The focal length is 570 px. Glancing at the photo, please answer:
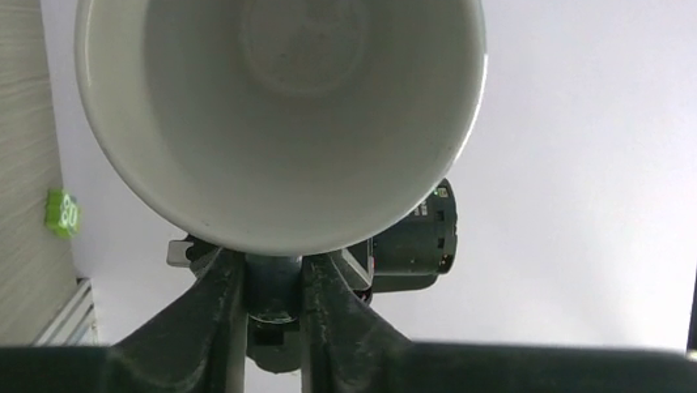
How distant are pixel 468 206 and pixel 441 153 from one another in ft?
2.410

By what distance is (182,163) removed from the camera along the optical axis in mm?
112

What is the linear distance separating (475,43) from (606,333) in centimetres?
92.7

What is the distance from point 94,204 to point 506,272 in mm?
605

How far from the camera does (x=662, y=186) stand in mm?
861

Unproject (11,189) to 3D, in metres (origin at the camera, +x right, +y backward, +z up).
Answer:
(-0.371, -0.579, 0.007)

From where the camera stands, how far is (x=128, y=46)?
105mm

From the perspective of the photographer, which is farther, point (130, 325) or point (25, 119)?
point (130, 325)

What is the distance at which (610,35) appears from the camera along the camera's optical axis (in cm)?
78.8

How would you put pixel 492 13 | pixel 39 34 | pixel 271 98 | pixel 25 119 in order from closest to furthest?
pixel 271 98
pixel 25 119
pixel 39 34
pixel 492 13

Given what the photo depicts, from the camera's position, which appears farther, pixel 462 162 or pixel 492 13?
pixel 462 162

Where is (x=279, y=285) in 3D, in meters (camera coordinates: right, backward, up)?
(-0.015, -0.119, -0.019)

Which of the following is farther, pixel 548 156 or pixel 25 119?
pixel 548 156

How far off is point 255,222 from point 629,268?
899mm

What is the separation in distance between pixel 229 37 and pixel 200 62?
0.035ft

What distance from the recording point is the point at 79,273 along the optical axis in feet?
2.624

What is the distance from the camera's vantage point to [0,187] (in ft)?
1.829

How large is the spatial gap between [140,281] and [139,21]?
77.7 cm

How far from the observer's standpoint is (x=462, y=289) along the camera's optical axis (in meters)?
0.862

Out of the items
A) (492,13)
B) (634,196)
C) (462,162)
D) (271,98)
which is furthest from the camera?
(634,196)

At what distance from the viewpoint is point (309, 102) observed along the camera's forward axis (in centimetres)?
13.5

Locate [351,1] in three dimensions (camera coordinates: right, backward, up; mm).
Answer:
(0, -127, 44)

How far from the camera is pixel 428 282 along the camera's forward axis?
1.138ft
